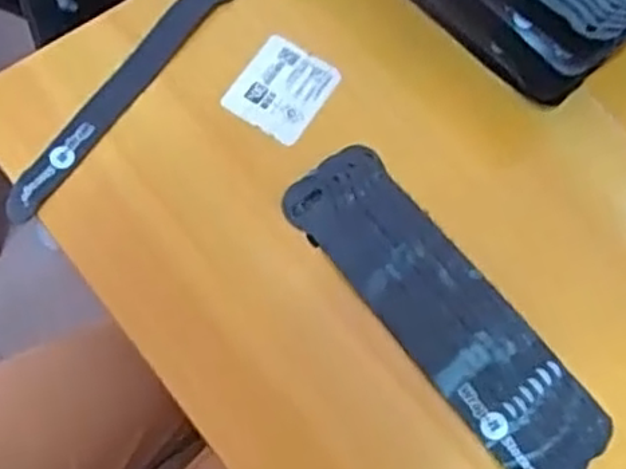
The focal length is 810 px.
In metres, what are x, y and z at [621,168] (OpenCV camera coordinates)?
(0.187, -0.040, 0.507)

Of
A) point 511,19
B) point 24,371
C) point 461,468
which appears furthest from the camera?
point 24,371

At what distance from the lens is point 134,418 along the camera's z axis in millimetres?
497

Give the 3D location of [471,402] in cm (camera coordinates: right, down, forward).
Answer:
(7.9, 8.4, 41.2)

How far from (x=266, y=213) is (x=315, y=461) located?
13.2cm

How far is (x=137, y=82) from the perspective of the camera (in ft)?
1.503

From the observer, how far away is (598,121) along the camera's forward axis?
0.509m

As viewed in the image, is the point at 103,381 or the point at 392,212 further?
the point at 103,381

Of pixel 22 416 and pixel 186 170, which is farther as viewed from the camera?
pixel 22 416

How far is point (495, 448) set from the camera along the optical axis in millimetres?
406

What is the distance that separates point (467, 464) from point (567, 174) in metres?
0.193

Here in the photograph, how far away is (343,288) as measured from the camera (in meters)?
0.431

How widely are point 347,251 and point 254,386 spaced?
0.284 feet

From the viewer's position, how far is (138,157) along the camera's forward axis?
44.1cm

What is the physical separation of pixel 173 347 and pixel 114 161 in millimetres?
107

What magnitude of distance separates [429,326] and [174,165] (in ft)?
0.531

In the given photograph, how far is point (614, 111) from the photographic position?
514 mm

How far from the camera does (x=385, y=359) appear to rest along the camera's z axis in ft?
1.384

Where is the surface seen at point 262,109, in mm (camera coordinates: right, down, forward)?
(-29, -72, 462)

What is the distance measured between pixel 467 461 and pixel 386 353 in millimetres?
66

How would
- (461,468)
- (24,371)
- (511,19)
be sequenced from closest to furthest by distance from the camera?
(461,468)
(511,19)
(24,371)

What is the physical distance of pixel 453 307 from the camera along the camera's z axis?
42.9cm
